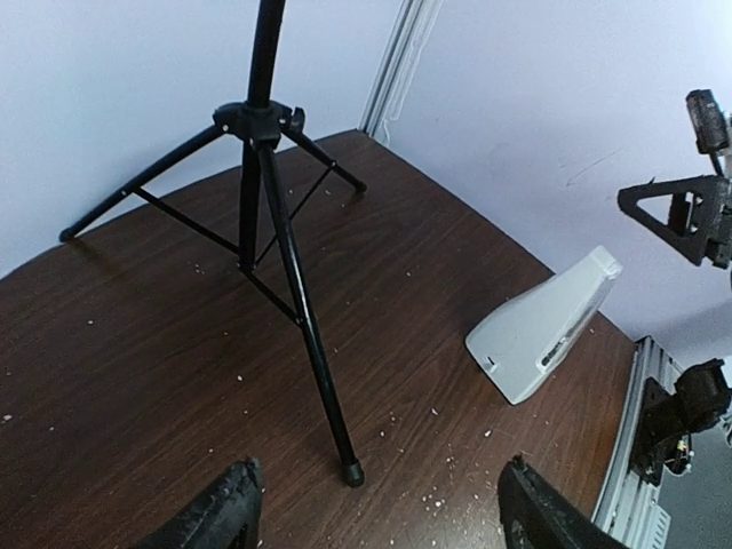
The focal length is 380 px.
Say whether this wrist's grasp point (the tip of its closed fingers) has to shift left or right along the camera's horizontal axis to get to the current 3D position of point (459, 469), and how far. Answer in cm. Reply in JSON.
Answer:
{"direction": "right", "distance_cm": 8.4}

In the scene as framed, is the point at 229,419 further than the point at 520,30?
No

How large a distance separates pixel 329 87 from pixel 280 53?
15.0cm

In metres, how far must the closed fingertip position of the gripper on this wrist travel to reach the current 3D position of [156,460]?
0.286

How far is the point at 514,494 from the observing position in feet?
0.267

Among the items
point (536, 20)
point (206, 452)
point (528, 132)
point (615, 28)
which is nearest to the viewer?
point (206, 452)

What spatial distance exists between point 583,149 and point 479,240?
248mm

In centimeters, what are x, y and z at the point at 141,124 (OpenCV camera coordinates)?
(-29.0, -19.9, 38.4)

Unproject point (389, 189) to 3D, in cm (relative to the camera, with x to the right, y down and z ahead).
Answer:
(2.1, -16.5, 64.4)

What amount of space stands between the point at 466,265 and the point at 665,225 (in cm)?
35.4

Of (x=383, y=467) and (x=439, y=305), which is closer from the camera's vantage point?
(x=383, y=467)

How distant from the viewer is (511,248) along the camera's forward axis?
2.120 feet

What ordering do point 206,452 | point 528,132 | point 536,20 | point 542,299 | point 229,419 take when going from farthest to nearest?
point 528,132, point 536,20, point 542,299, point 229,419, point 206,452

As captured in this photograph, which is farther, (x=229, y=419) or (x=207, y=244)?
(x=207, y=244)

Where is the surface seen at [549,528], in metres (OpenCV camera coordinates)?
(0.034, 0.048, 0.060)

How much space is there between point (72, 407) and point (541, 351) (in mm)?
482

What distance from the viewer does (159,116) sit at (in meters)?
0.399

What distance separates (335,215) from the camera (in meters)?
0.555

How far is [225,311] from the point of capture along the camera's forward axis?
39.8cm

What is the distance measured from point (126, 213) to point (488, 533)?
579mm

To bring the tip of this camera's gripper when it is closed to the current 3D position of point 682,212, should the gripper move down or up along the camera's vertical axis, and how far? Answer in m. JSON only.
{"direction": "up", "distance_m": 0.109}

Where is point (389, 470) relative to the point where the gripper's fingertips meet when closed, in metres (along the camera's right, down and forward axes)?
(0.011, 0.125, 0.248)

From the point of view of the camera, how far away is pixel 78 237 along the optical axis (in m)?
0.387

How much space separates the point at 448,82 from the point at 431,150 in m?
0.148

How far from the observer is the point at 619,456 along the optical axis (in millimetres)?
424

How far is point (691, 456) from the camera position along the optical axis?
449mm

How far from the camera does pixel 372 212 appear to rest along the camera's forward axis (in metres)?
0.587
